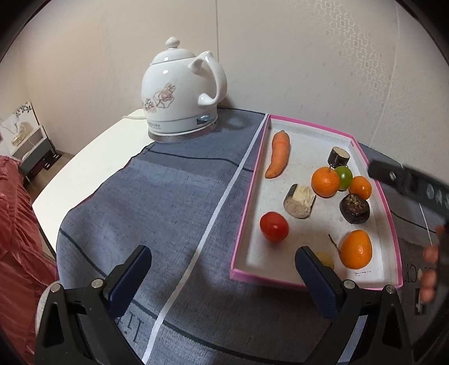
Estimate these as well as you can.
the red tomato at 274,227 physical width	3.1 centimeters
